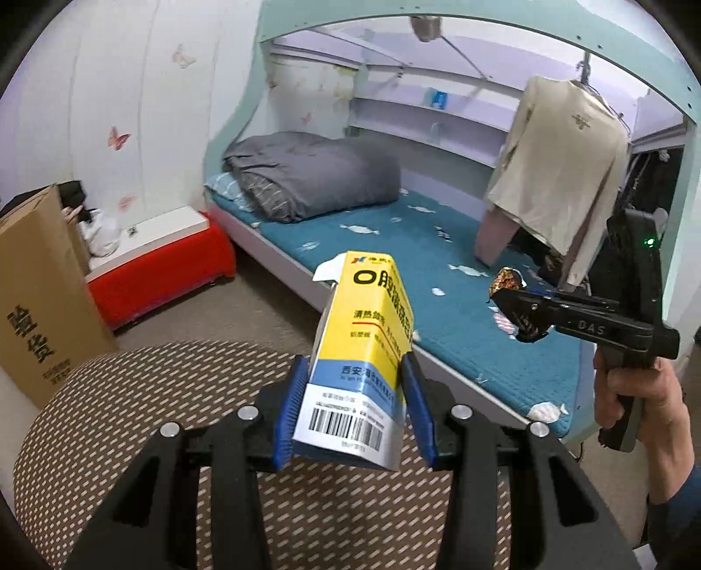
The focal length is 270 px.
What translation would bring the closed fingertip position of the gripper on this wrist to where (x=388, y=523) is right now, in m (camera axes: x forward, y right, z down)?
(0.026, 0.029, 0.151)

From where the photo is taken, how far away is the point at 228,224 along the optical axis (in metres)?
1.267

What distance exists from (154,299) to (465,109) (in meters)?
2.035

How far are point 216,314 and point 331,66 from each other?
177.7cm

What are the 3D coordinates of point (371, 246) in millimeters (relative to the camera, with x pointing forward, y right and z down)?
(1082, 77, -189)

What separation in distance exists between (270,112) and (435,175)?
3.773 feet

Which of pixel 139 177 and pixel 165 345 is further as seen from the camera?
pixel 139 177

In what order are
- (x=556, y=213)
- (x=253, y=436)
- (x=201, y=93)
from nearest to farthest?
1. (x=253, y=436)
2. (x=556, y=213)
3. (x=201, y=93)

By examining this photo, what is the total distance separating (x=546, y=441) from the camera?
0.054 metres

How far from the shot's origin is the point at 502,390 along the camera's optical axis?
1.952ft

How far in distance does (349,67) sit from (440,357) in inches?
79.15

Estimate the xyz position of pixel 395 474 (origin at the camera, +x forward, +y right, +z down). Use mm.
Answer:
(193, 37, 157)

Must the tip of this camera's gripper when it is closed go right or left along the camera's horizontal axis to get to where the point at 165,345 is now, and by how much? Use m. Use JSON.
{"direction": "left", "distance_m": 0.217}

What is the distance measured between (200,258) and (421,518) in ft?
4.413

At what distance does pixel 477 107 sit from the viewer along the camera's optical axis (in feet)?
3.997

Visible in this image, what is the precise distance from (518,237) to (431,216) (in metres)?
0.526

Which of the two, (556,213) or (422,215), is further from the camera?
(422,215)

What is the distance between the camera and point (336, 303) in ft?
0.381

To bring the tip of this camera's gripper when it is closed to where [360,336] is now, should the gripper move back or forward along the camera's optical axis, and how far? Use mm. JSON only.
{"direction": "back", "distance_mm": 28}

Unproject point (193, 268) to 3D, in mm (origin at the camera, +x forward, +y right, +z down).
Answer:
(1169, -788, -119)

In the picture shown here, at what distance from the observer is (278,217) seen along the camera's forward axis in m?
1.081

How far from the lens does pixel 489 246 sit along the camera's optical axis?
39.66 inches

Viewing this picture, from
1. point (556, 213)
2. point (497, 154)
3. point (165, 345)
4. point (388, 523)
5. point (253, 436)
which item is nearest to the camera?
point (253, 436)

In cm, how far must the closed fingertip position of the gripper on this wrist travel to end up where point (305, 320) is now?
118.0

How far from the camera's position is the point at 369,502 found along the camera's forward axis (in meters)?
0.171

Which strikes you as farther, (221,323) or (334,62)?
(334,62)

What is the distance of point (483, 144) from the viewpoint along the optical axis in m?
1.288
